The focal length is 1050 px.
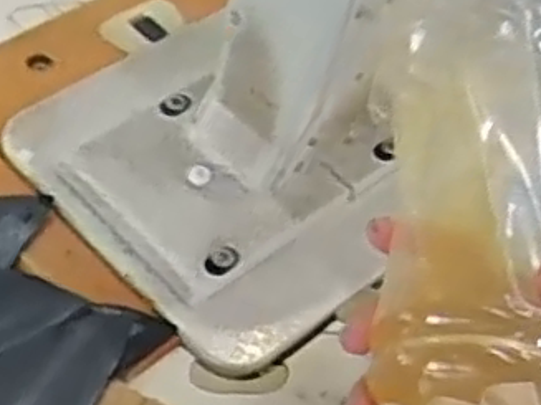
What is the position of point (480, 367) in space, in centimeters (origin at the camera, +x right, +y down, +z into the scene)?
(6.8, 5.3, 33.6)

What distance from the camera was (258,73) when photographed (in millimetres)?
457

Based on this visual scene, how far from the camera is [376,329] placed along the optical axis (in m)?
0.368

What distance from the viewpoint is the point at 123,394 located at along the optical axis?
1.402 ft

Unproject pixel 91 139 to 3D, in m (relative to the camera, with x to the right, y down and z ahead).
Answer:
(-0.085, -0.030, 0.505)

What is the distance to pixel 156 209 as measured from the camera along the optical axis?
19.05 inches

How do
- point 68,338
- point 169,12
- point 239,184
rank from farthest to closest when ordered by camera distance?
point 169,12, point 239,184, point 68,338

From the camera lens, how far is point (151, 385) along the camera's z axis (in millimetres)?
434

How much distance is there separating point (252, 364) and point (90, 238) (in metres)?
0.096

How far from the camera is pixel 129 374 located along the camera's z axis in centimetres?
43.8

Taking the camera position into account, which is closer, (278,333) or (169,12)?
(278,333)

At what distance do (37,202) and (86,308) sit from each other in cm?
5.9

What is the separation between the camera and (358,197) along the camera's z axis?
1.699 ft

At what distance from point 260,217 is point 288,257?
0.89 inches

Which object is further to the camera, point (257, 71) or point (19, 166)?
point (19, 166)

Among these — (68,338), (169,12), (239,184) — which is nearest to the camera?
(68,338)

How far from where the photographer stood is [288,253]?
1.576 feet

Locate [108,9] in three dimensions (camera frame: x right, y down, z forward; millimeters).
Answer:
(-88, -105, 578)

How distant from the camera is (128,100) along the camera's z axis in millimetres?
526

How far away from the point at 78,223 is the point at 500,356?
0.724 ft

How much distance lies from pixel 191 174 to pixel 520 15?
17.4 centimetres

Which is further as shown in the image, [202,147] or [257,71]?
[202,147]

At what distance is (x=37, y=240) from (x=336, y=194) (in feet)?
0.468
